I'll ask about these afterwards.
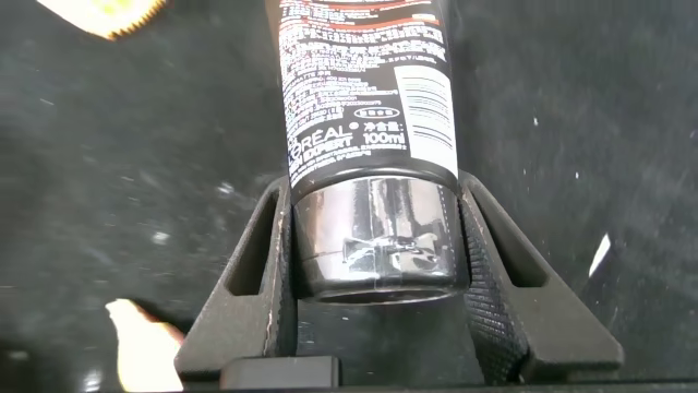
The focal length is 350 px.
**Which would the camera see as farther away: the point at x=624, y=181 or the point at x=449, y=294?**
The point at x=624, y=181.

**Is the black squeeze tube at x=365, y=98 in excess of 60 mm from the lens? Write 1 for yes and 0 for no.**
1

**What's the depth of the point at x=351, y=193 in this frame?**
89 mm.

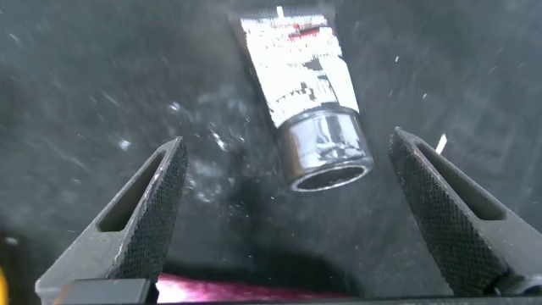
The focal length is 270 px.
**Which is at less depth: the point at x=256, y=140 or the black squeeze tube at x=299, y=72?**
The black squeeze tube at x=299, y=72.

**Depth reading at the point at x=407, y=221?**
172 mm.

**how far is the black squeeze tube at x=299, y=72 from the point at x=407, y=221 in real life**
115 mm.

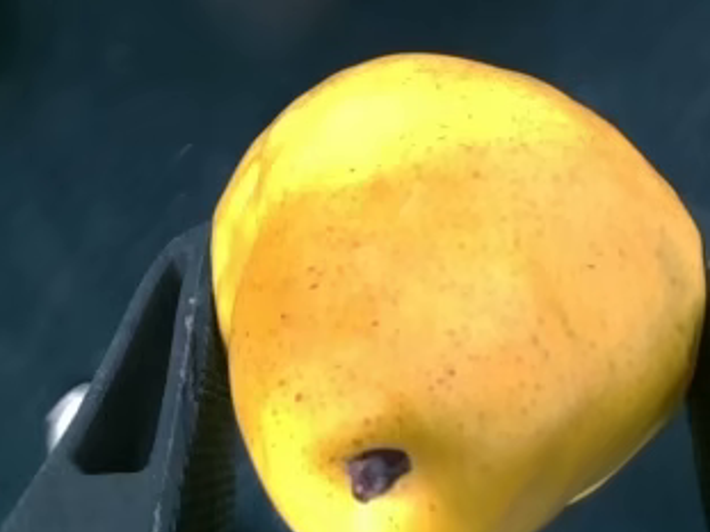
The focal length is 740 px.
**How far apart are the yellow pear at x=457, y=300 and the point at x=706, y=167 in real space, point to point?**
163 mm.

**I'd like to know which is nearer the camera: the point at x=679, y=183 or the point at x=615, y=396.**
The point at x=615, y=396.

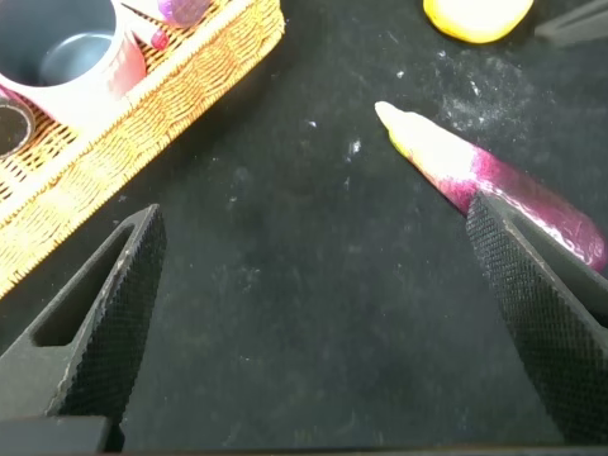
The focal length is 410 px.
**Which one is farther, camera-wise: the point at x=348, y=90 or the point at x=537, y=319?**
The point at x=348, y=90.

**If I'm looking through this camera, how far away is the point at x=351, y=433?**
255 mm.

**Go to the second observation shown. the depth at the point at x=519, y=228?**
72 mm.

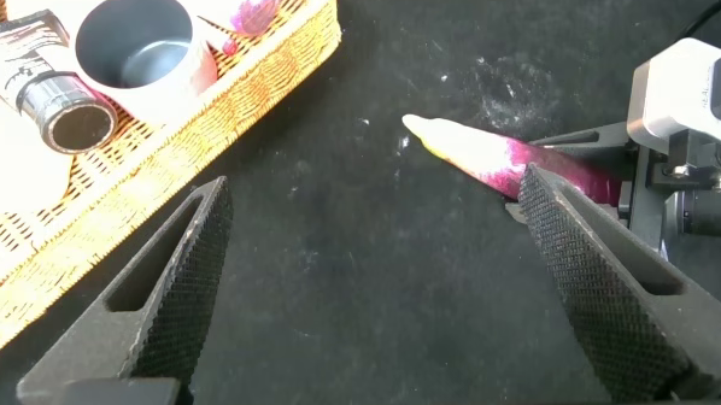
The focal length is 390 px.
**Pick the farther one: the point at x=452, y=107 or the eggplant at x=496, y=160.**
The point at x=452, y=107.

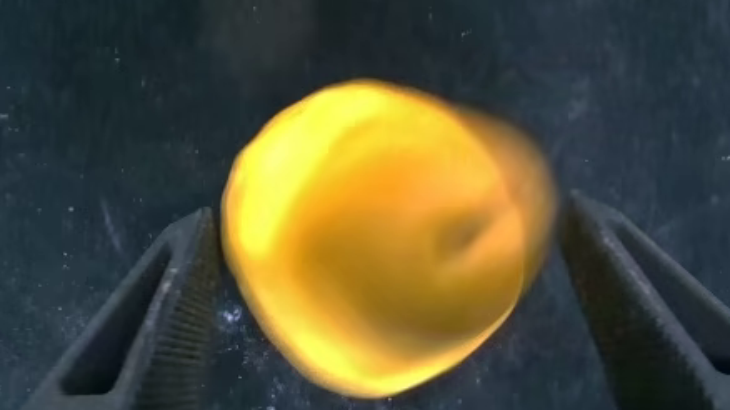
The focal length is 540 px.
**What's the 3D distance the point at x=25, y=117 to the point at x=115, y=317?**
62 mm.

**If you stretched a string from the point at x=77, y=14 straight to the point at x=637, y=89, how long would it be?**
184 mm.

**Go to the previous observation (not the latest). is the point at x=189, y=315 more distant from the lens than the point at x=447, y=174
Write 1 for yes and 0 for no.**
0

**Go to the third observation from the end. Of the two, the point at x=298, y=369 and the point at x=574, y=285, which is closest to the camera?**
The point at x=574, y=285.

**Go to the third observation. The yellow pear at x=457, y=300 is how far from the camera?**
84 mm.

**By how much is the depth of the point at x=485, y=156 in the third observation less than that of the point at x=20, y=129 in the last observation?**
28 mm.

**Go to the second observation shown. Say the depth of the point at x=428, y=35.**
206 mm.

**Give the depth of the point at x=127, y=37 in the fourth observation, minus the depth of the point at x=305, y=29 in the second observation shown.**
70 mm.

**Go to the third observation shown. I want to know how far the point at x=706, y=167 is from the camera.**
214 mm.

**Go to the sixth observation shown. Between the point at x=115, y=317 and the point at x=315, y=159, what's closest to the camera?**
The point at x=115, y=317.

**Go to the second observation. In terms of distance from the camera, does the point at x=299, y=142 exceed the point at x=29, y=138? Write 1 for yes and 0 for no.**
0

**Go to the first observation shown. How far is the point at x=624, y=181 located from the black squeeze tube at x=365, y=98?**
152 mm.

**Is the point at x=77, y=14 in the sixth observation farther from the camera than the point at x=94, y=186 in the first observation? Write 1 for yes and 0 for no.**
0

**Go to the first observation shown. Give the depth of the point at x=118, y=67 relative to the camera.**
193 mm.

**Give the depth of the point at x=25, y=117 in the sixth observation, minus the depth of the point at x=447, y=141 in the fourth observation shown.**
-149 mm.

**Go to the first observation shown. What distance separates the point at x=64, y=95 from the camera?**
189 mm.

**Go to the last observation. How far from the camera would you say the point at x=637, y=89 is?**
204 mm.

